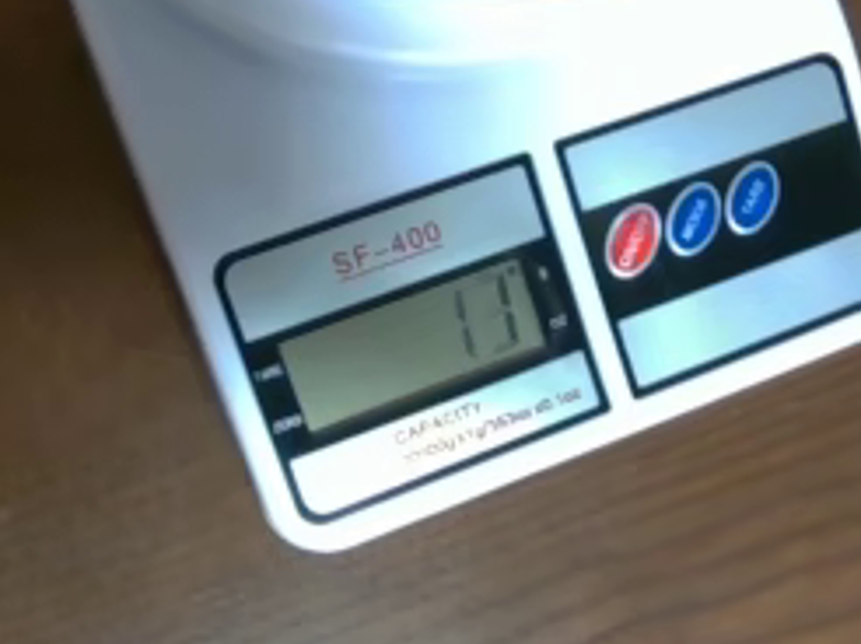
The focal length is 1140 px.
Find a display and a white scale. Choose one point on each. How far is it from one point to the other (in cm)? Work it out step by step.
Display: pixel (456, 330), depth ≈ 22.7 cm
White scale: pixel (526, 201), depth ≈ 22.9 cm
Offset across the image ≈ 3.0 cm
Depth offset = 22.9 - 22.7 = 0.2 cm
Straight-line distance = sqrt(offset across the image^2 + depth offset^2) = sqrt(3.0^2 + 0.2^2) = 3.0 cm
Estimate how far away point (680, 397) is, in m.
0.240
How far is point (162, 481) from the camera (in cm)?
23.2
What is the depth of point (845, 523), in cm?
26.1
